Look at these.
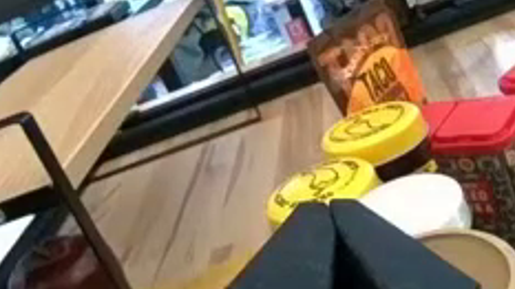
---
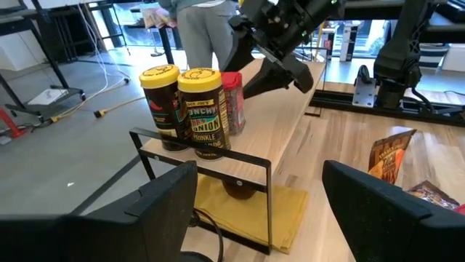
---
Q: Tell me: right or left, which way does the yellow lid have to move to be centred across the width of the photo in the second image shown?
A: Right.
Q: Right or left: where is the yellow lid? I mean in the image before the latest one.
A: Right.
